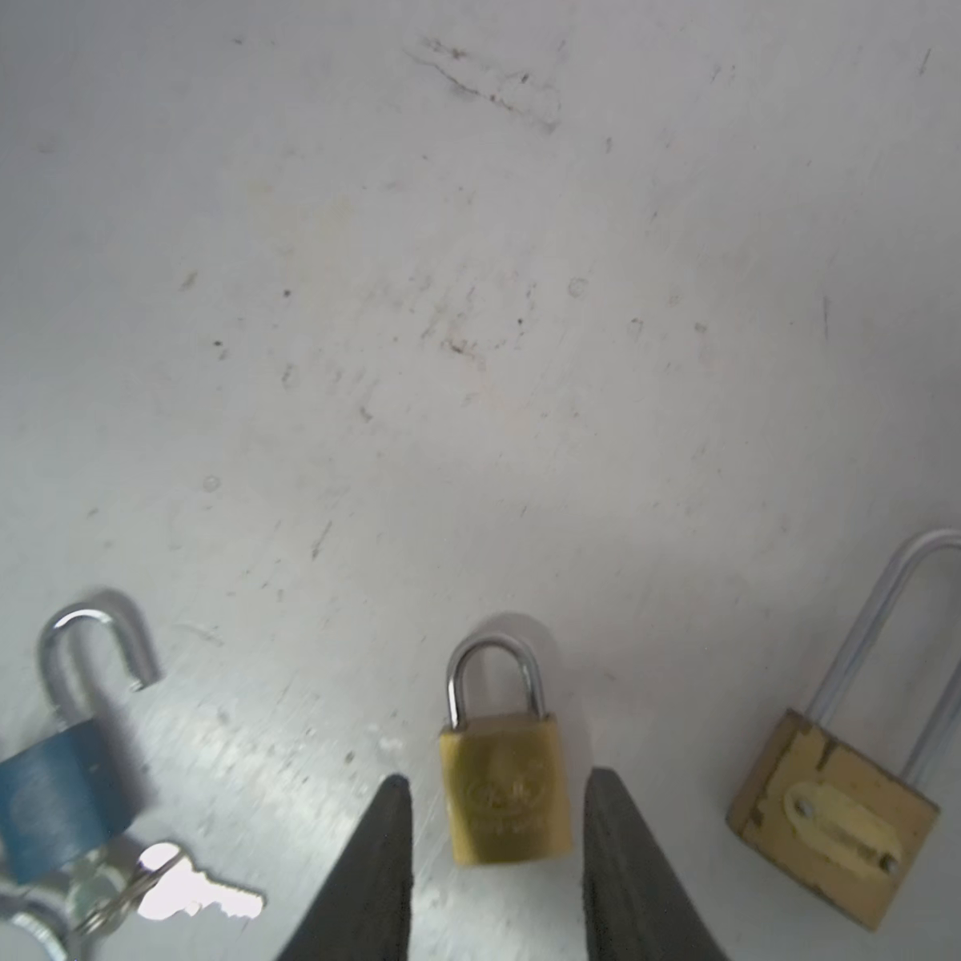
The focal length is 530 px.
(1) Suppose the robot spins its wrist half a turn around the camera's viewing axis. Would the small blue padlock at pixel x=56, y=795 then appear left or right of the brass padlock at pixel x=841, y=822?
Solution: Right.
(2) Is there more horizontal room between the key at pixel x=184, y=892 and the left edge of the photo than between it and the right edge?
Solution: No.
(3) Suppose this picture is shown in a mirrored, selfie-style preview. Does the brass padlock at pixel x=841, y=822 appear on the left or right side of the small blue padlock at pixel x=56, y=795?
Solution: Left.
(4) If the gripper slid straight sideways into the key at pixel x=184, y=892, which side of the key at pixel x=184, y=892, as the camera sees it, would take the hit, left or right?
Solution: Right.
